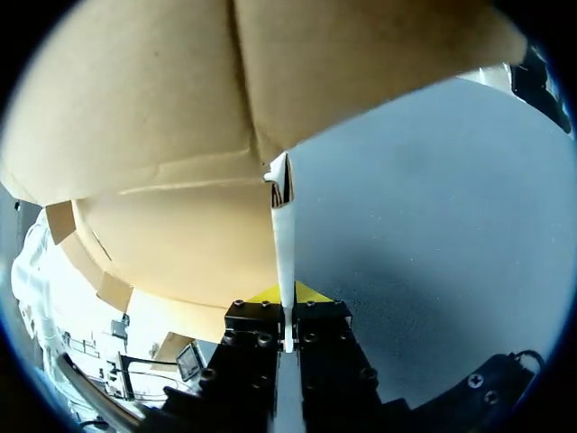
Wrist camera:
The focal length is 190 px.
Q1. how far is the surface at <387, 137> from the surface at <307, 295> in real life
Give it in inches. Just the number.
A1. 9.6

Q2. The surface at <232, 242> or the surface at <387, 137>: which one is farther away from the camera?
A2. surface at <387, 137>

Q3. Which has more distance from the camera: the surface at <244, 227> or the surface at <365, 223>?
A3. surface at <365, 223>

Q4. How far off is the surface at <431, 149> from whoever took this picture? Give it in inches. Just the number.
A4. 7.1

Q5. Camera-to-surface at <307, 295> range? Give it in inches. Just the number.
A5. 3.7

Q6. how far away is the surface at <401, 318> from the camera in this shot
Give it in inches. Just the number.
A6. 5.1

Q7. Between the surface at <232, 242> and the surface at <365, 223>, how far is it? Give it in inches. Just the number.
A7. 5.8

